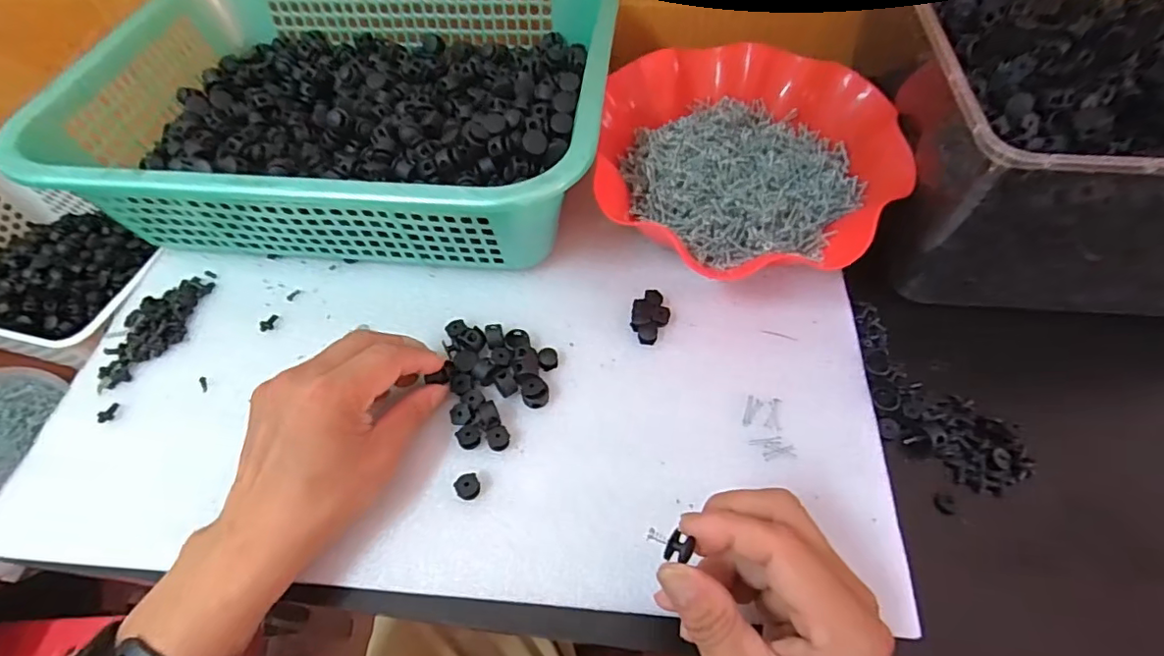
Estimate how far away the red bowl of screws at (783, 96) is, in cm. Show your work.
Edge pixels: (593, 168), (917, 168)
Real size ≈ 24.4 cm
Apparent size = 917 - 593 = 324 px
Focal length ≈ 560 px
Depth = focal length × real size / apparent size = 560 × 24.4 / 324 = 42.2 cm
